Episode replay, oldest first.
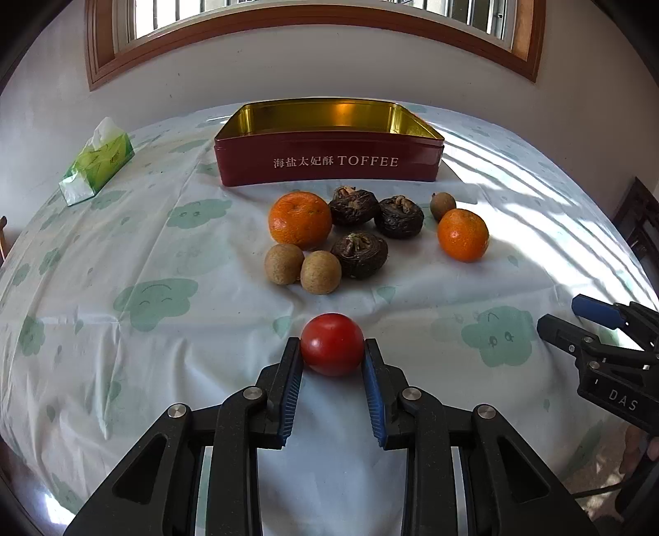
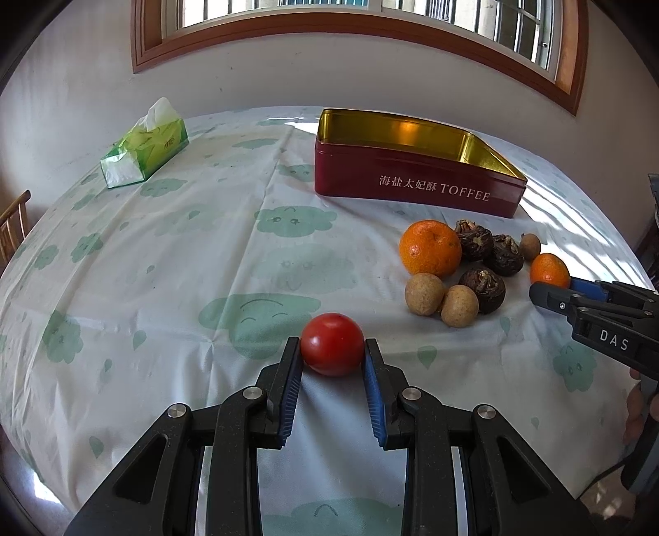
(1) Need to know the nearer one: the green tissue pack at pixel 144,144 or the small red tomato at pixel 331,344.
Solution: The small red tomato.
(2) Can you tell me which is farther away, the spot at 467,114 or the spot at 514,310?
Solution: The spot at 467,114.
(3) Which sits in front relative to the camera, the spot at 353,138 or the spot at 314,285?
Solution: The spot at 314,285.
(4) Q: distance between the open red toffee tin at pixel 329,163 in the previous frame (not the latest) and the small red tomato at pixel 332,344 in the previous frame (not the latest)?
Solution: 7.2 inches.
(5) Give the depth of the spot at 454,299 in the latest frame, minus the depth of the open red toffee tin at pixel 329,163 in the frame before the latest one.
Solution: -3.7 inches.
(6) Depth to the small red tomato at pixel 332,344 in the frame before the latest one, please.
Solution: 4.1 inches.
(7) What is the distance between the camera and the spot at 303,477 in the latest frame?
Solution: 3.4 inches.
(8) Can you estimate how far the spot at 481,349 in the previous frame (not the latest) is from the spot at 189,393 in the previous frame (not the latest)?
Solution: 6.6 inches.
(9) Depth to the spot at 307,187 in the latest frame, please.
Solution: 9.3 inches.
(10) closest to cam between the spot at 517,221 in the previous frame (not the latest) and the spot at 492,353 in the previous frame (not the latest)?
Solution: The spot at 492,353 in the previous frame (not the latest).
